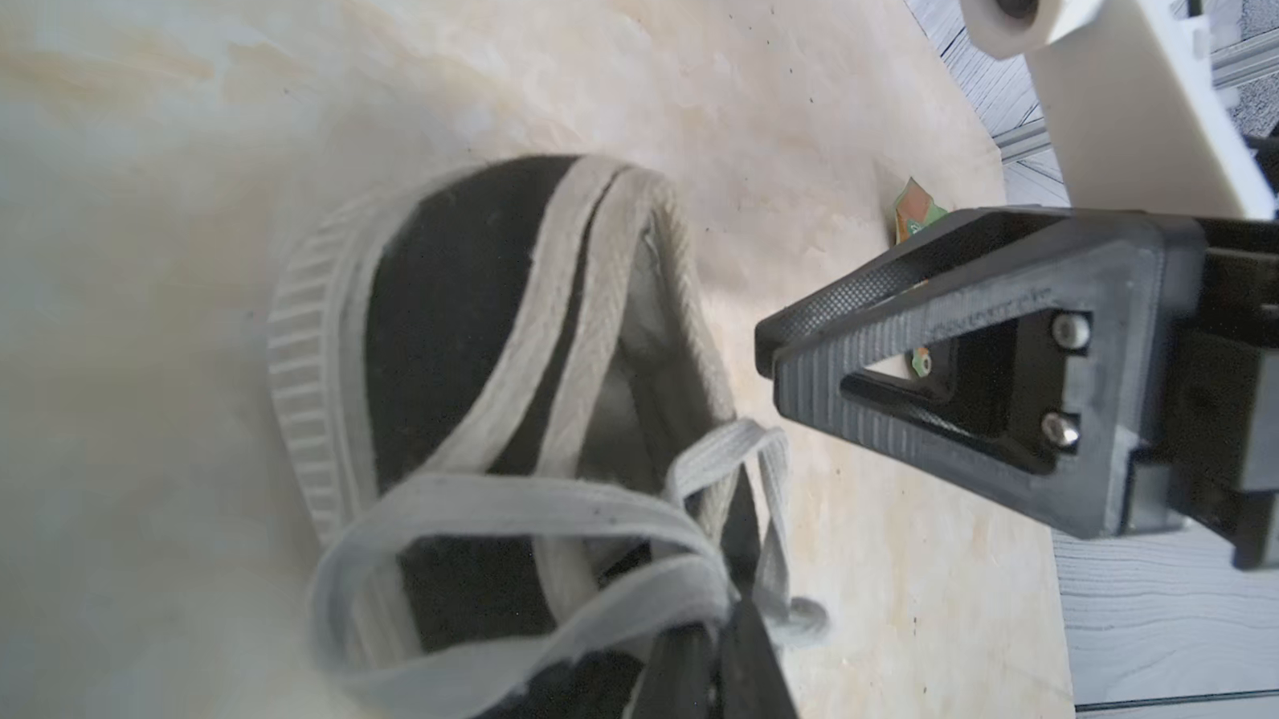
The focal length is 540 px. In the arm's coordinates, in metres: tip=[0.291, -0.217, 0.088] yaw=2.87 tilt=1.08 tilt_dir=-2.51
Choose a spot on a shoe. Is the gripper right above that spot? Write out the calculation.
Shoe: pixel (519, 443)
Where the gripper would land: (486, 571)
Offset right in the image ≈ -0.036 m, ignoring height (the point only appears right of the landing spot because of the viewpoint)
Offset up in the image ≈ 0.025 m
Image right, in the arm's axes = (cos(yaw), sin(yaw)) = (cos(2.87), sin(2.87)) = (-0.963, 0.268)
Image up, in the arm's axes = (-sin(yaw), cos(yaw)) = (-0.268, -0.963)
Move = offset right × image right + offset up × image up = -0.036 × (-0.963, 0.268) + 0.025 × (-0.268, -0.963) = (0.028, -0.034) m
Goal = tip + move = (0.291, -0.217) + (0.028, -0.034) = (0.319, -0.251) m
Distance to move = √(0.028² + (-0.034)²) = 0.044 m
Lined up (within 0.02 m)? 0.044 ≥ 0.02, so no
